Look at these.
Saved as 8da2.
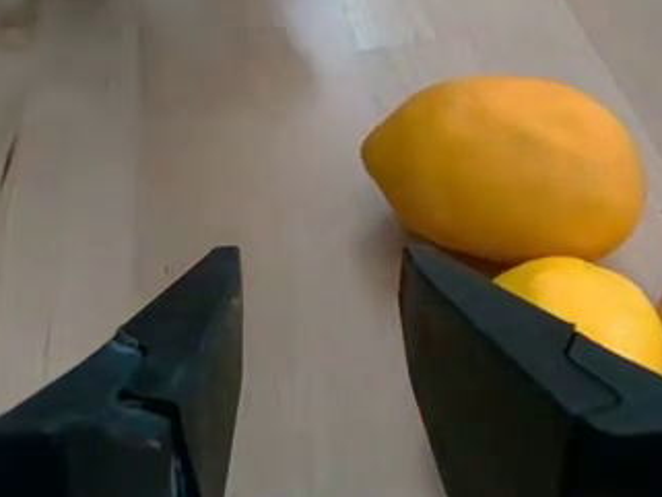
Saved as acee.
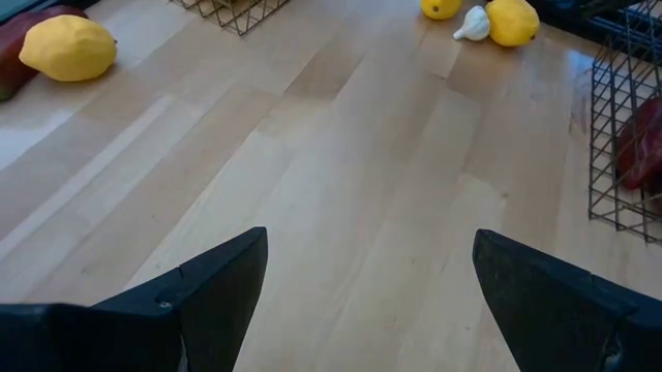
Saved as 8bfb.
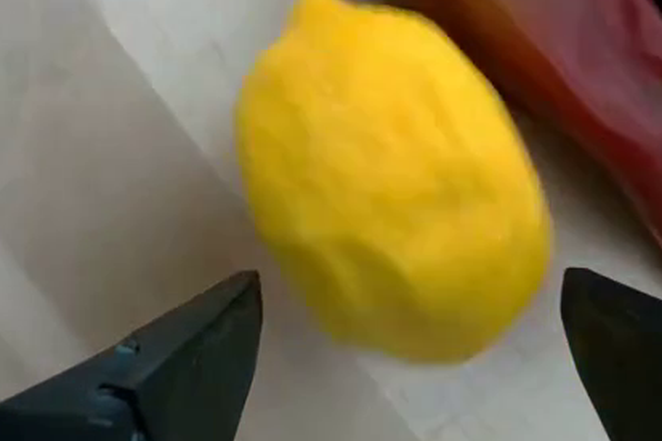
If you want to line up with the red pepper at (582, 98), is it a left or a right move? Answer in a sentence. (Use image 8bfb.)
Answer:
To grasp the red pepper at (582, 98), the jaws have to slide right.
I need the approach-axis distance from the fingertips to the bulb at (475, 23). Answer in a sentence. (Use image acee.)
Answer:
In the gripper's forward direction, the gap from the tips to the bulb at (475, 23) measures 335 millimeters.
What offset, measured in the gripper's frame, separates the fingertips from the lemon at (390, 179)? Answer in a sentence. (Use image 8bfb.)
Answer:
The arm brings its fingertips to the lemon at (390, 179) by translating the gripper 6 millimeters left, 33 millimeters up and 23 millimeters back.
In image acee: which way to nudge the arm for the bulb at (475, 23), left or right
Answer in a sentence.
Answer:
For alignment with the bulb at (475, 23), the direction of travel is right.
